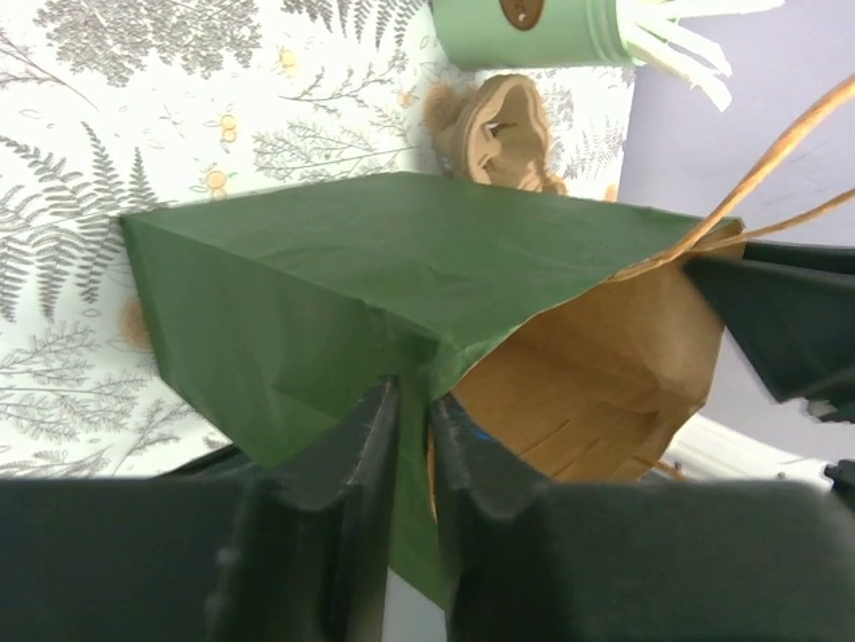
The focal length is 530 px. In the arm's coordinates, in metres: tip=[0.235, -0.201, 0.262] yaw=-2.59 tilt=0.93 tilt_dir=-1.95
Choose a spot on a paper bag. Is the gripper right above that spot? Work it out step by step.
Paper bag: pixel (289, 297)
Going straight down, the gripper lands at: (349, 360)
Offset right in the image ≈ 0.005 m (as if seen from straight overhead; perspective puts the point's pixel left of the landing spot)
Offset up in the image ≈ 0.011 m
Image right, in the arm's axes = (cos(yaw), sin(yaw)) = (cos(-2.59), sin(-2.59)) = (-0.852, -0.524)
Image up, in the arm's axes = (-sin(yaw), cos(yaw)) = (0.524, -0.852)
Move = offset right × image right + offset up × image up = 0.005 × (-0.852, -0.524) + 0.011 × (0.524, -0.852) = (0.002, -0.012) m
Goal = tip + move = (0.235, -0.201) + (0.002, -0.012) = (0.237, -0.213) m
Length of the move = √(0.002² + (-0.012)²) = 0.012 m
Lined up (within 0.02 m)? 0.012 < 0.02, so yes
